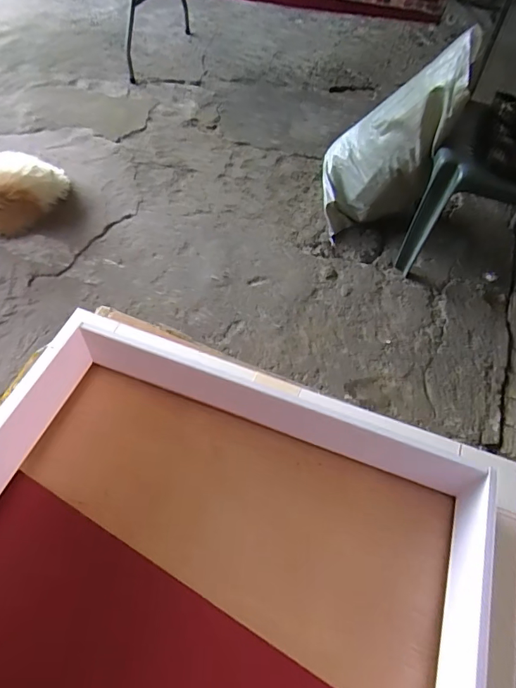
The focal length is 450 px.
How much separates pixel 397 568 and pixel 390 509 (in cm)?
4.0

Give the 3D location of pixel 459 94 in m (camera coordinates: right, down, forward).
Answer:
(0.498, -0.616, 1.115)

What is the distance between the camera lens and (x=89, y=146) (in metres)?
1.84

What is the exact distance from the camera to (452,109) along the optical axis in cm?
113.9

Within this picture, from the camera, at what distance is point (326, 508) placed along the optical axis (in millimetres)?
339

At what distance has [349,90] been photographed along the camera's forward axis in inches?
83.54

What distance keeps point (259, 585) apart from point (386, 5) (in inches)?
65.71

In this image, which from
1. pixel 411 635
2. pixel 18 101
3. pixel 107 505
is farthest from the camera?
pixel 18 101

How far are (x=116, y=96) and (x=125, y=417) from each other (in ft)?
7.43

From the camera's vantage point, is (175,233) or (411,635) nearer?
(411,635)

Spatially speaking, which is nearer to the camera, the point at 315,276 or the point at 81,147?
the point at 315,276

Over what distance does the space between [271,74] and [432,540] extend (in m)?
2.37

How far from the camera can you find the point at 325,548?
0.32 m

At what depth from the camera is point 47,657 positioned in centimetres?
29.3

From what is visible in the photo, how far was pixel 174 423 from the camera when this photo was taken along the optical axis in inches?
14.71

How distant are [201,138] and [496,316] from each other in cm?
135.5

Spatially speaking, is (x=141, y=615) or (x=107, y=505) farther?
(x=107, y=505)

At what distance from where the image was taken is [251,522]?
0.33m

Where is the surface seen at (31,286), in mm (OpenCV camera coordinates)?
(-731, -184, 1426)

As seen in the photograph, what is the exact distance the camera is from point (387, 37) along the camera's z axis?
2358mm

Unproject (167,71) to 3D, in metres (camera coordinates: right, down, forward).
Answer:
(-0.450, -1.350, 2.203)

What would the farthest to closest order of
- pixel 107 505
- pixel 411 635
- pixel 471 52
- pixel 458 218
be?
pixel 458 218 → pixel 471 52 → pixel 107 505 → pixel 411 635

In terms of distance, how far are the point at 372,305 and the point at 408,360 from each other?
0.21 m
